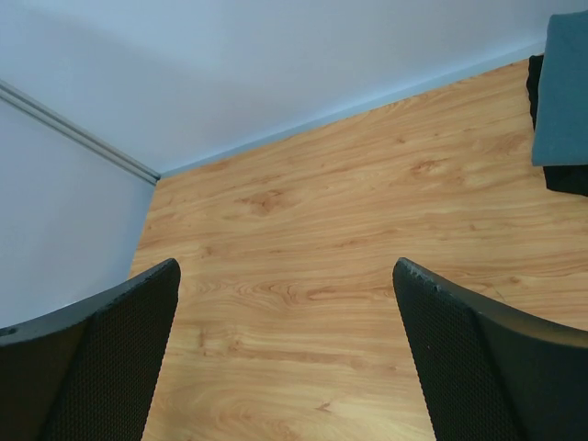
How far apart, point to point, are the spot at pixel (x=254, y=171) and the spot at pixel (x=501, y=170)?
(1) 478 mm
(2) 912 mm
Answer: (1)
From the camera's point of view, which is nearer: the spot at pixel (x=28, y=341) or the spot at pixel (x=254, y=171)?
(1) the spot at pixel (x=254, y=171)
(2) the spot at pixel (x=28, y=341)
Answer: (2)
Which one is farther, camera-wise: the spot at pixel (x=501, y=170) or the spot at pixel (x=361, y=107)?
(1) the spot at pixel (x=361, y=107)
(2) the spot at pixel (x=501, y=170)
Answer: (1)
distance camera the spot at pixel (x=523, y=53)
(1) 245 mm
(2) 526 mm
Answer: (2)
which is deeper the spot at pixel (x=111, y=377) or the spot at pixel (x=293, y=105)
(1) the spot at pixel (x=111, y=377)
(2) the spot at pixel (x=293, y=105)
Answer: (2)
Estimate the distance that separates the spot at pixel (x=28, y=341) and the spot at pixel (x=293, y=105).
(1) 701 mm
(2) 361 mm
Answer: (1)
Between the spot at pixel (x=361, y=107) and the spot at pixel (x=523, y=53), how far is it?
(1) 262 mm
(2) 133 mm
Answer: (1)
